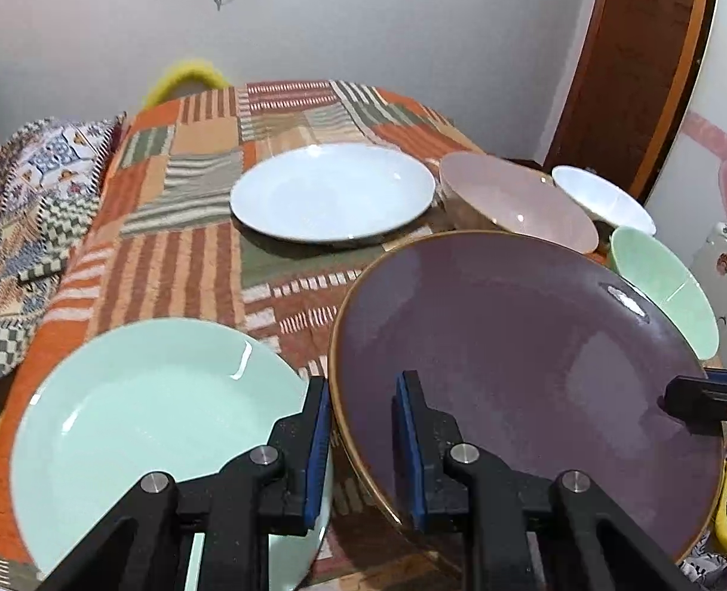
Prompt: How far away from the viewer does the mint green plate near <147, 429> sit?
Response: 6.5in

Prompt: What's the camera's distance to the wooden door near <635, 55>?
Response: 49.5in

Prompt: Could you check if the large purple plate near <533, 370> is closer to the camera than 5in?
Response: No

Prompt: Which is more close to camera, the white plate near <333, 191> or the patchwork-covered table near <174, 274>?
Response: The patchwork-covered table

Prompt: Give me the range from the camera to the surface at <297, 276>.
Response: 10.2in

